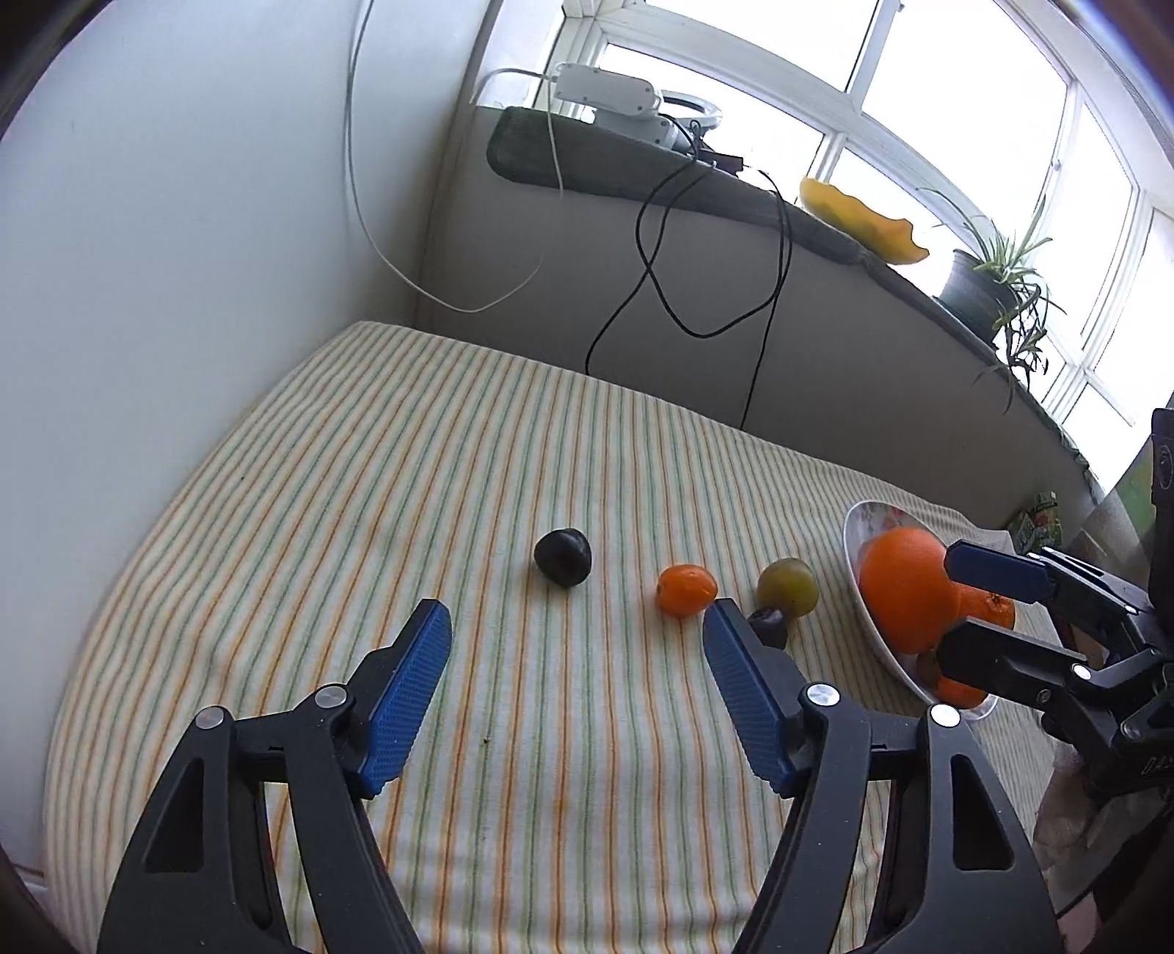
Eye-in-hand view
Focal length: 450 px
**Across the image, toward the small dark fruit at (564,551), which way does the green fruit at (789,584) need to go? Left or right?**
left

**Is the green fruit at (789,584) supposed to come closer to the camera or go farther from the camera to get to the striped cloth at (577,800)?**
closer

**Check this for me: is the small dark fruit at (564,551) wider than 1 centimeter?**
yes

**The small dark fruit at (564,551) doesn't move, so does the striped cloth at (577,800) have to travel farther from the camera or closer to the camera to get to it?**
farther

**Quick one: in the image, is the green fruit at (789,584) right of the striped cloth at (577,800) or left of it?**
right

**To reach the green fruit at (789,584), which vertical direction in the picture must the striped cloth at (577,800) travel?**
up

